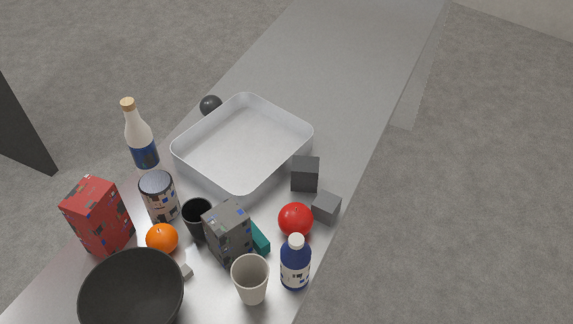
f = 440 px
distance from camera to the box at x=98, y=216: 85 cm
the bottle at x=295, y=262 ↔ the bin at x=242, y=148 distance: 43 cm
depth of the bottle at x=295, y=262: 82 cm
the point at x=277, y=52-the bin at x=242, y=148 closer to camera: The bin at x=242, y=148
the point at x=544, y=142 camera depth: 240 cm
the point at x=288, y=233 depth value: 95 cm
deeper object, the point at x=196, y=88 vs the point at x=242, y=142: The point at x=196, y=88
